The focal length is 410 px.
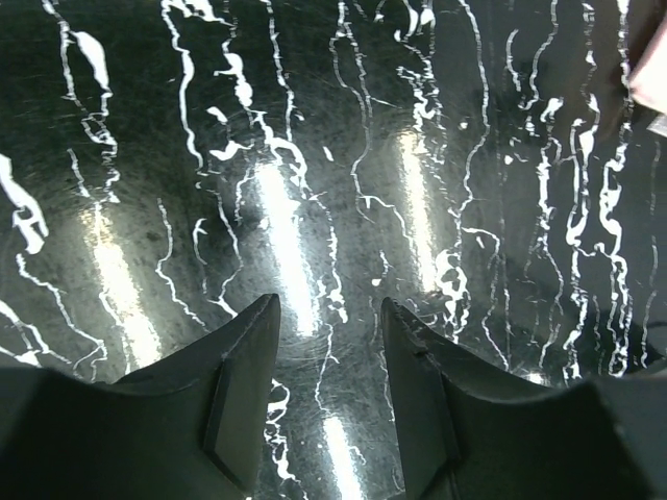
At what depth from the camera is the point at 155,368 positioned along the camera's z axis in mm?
79

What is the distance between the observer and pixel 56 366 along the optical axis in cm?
22.9

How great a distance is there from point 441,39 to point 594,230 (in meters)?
0.218

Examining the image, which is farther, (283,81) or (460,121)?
(460,121)

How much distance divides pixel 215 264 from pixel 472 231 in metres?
0.189

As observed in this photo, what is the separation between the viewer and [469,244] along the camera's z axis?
31.0cm

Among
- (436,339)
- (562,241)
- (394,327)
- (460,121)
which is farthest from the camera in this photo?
(562,241)

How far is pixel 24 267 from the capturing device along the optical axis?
212 mm

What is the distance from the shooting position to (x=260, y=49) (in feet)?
0.745

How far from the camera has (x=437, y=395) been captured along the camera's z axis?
74 mm

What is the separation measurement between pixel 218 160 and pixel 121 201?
2.25 inches

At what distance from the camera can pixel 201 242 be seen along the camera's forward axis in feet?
0.790

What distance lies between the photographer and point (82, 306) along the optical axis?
0.743ft

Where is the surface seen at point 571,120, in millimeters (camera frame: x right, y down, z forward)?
(186, -105, 316)

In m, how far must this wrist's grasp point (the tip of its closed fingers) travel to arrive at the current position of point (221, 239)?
0.120

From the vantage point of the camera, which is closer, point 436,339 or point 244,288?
point 436,339

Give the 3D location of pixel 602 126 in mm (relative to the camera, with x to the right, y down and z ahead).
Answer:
(219, -104, 329)

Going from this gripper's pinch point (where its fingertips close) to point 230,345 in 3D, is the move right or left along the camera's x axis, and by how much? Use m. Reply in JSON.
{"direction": "left", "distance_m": 0.022}

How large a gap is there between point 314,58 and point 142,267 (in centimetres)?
15.8

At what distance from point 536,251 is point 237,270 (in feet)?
0.796

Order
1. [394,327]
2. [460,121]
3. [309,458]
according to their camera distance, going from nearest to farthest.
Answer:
[394,327] < [460,121] < [309,458]

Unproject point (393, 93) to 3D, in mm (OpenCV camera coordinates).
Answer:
(38, -103, 260)

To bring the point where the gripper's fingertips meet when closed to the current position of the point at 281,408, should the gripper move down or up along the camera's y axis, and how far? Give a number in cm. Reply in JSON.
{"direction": "down", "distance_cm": 9.0}

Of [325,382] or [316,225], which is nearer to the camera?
[316,225]

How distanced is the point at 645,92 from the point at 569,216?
117 mm

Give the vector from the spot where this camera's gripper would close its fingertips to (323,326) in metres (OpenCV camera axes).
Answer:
(-0.006, 0.031, 0.134)

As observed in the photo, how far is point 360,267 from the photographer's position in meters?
0.282
